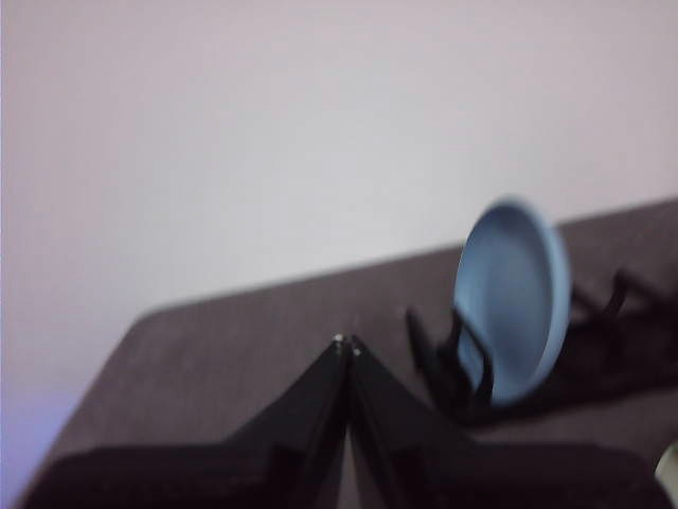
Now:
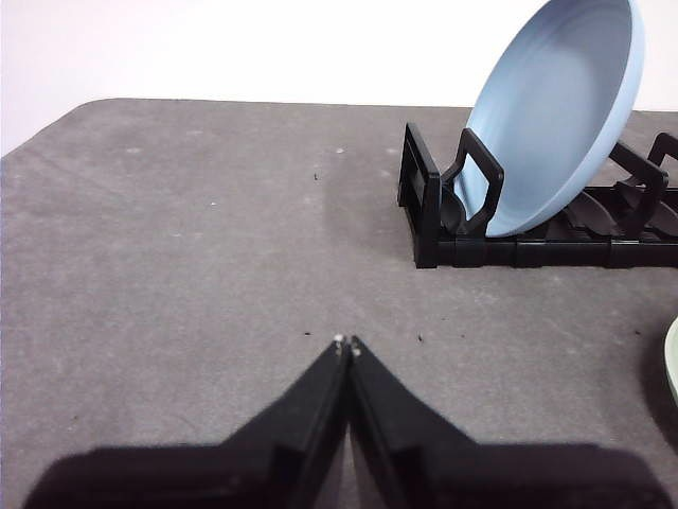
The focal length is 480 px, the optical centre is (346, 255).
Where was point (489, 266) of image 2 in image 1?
[502, 424]
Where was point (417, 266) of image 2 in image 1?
hidden
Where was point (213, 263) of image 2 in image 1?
hidden
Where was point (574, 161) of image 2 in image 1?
[543, 337]
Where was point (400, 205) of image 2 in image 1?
[417, 372]
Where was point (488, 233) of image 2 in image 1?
[495, 402]
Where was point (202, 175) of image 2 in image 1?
[248, 379]
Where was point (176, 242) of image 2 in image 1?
hidden
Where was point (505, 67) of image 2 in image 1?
[473, 248]
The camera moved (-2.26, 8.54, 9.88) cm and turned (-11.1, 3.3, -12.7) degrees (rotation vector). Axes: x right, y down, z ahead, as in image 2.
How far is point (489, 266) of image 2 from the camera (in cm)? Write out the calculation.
Match in image 1: (502, 424)
Lens distortion: small
With the camera's turn undone = (502, 424) rotated by (11.1, -3.3, 12.7) degrees = (437, 349)
Disparity in y = 349 - 266 = 83 px
Pixels from centre = 349 - 255 = 94 px
Depth = (focal length · move down - pixels from centre · move ahead) / disparity = (480 · 8.54 - 94 · 9.88) / 83 = (4099.2 - 928.72) / 83 = 3170.48 / 83 = 38.2 cm
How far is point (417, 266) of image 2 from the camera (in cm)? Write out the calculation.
Match in image 1: hidden, so can't triangulate
Estimated depth ≈ 37.3 cm
